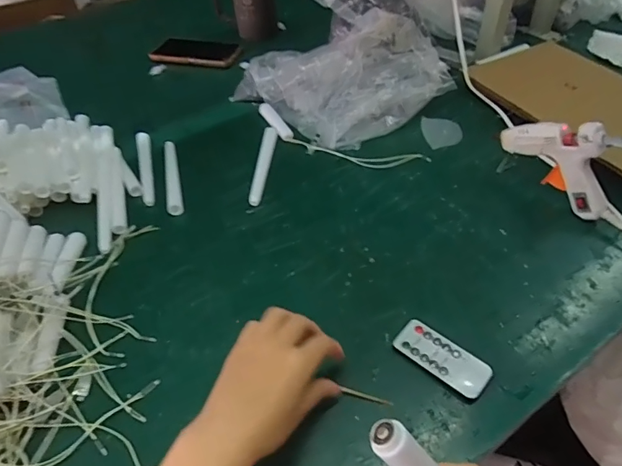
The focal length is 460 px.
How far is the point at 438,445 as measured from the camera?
37.0 cm

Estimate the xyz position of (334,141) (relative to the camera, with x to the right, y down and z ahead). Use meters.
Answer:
(0.034, -0.131, 0.655)

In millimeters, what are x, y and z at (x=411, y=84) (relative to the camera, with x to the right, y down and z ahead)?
(151, -224, 688)

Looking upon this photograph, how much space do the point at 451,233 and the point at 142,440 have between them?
382 millimetres

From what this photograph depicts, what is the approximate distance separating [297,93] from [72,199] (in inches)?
14.43

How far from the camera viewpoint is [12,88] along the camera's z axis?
2.372 feet

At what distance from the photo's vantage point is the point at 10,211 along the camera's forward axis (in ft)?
1.750

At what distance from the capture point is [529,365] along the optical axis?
0.415 meters

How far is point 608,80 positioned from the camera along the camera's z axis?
26.67 inches

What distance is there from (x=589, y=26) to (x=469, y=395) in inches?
33.82

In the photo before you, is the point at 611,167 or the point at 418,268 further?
the point at 611,167

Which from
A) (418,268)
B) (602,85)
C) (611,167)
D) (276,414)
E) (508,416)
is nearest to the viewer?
(276,414)

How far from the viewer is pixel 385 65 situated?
71.3cm

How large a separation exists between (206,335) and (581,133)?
451mm

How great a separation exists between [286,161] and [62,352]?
1.188 ft

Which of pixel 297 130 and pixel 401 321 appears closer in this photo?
pixel 401 321

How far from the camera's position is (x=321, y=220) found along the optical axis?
564 mm

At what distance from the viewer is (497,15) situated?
768 millimetres

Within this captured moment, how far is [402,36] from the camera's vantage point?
73.7cm

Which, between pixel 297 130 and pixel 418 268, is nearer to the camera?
pixel 418 268

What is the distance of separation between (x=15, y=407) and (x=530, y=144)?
606mm

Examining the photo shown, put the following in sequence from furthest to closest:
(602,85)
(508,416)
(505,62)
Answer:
(505,62) → (602,85) → (508,416)

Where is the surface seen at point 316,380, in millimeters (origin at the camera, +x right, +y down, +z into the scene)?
(4, 125, 387)
